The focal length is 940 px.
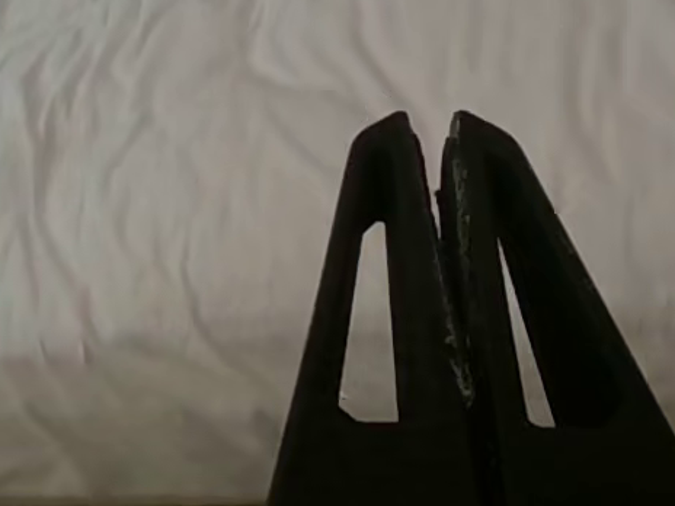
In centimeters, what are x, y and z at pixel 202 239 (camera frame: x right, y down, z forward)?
(-8.4, -0.9, 59.4)

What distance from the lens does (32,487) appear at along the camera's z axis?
2.746ft

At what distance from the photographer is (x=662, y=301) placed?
472mm

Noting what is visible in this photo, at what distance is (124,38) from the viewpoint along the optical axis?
0.735 metres

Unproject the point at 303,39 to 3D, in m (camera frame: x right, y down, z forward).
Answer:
(-0.024, -0.149, 0.647)

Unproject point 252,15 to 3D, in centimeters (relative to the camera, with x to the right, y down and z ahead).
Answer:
(-6.3, -17.6, 68.4)

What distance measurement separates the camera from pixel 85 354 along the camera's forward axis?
0.628 m

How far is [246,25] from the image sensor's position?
0.680 m

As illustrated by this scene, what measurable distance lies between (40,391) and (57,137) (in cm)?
18.4

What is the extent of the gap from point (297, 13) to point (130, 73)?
0.139 meters

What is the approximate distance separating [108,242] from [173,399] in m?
0.113

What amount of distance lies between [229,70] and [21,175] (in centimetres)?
17.3

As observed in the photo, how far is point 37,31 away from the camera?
0.795 m

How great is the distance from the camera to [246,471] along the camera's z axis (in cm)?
73.3

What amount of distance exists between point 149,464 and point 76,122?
26.6 cm

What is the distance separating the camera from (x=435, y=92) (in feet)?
1.878

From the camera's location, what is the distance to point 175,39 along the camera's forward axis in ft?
2.314
